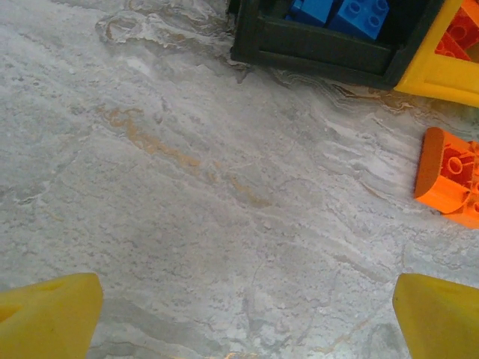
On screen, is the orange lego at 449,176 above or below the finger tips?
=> above
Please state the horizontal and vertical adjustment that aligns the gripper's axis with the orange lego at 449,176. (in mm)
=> right by 153 millimetres; down by 20 millimetres
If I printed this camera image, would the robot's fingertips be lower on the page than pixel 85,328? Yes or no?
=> no
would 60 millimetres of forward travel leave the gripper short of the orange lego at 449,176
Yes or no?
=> yes
